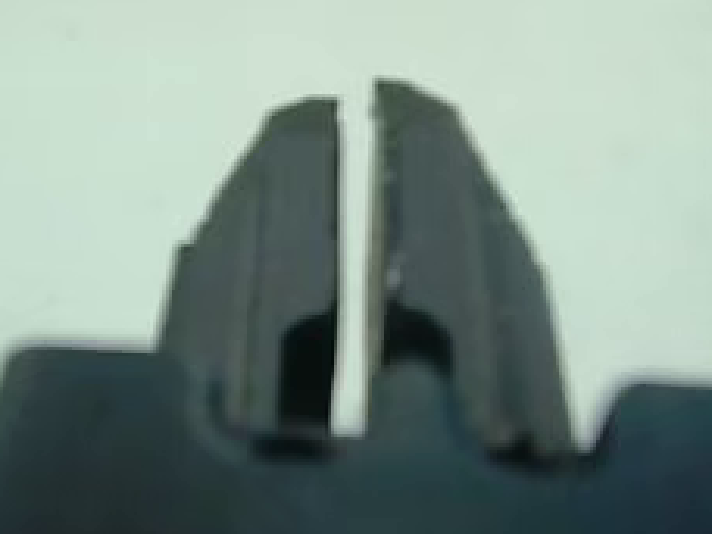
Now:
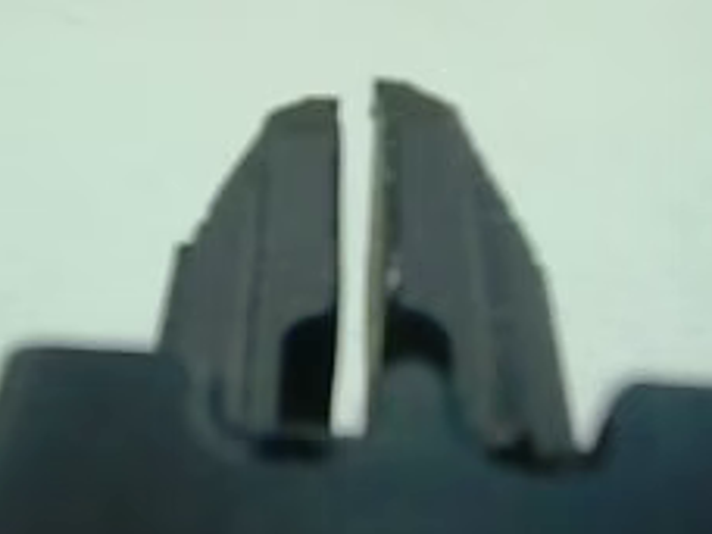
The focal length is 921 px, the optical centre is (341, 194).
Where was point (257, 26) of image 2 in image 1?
[259, 37]
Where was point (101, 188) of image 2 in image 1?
[106, 209]
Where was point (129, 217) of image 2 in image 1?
[135, 238]
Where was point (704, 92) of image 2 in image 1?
out of view
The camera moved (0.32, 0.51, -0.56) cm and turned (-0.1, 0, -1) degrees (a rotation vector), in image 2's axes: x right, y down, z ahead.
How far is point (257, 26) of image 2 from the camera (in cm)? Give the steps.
In image 1: (259, 37)
Lens distortion: small
With the camera's turn undone = (259, 37) rotated by (0.1, 0, 1) degrees = (262, 34)
Disparity in y = 34 - 26 = 8 px, too small to triangulate
Depth by eye ~ 51.7 cm
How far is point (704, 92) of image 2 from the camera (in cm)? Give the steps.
In image 1: out of view, so can't triangulate
Depth by eye ~ 43.8 cm
